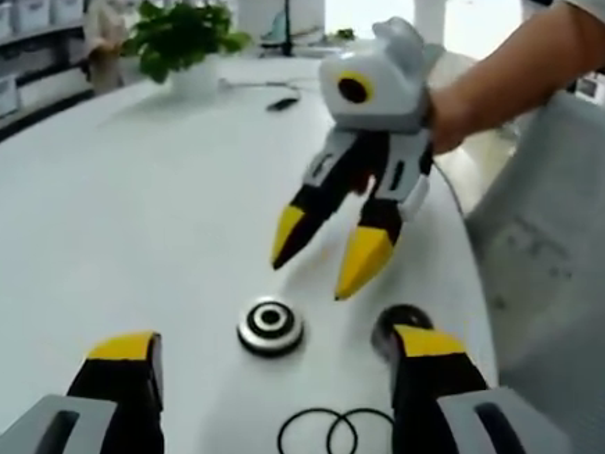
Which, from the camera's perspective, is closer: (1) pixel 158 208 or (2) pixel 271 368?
(2) pixel 271 368

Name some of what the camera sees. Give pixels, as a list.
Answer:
- standing person [114, 10]

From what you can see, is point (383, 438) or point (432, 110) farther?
point (432, 110)

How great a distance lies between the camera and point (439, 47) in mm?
870

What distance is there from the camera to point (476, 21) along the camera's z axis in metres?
3.367

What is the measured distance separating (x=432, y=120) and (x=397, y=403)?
22.0 cm

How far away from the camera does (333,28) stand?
395.8 centimetres

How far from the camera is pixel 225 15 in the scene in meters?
0.612

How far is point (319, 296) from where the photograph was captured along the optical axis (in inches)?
8.77

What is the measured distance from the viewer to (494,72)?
8.78 inches

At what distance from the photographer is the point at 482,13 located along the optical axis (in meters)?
3.242

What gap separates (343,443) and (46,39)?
2899 millimetres

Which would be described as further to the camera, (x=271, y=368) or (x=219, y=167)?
(x=219, y=167)

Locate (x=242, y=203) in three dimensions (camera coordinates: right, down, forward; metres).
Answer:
(-0.066, -0.026, 0.319)

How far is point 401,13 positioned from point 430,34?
0.584 m

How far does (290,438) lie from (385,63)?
239mm

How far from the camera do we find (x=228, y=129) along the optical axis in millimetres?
514

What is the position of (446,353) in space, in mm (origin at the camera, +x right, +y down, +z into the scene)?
(51, 45, 89)
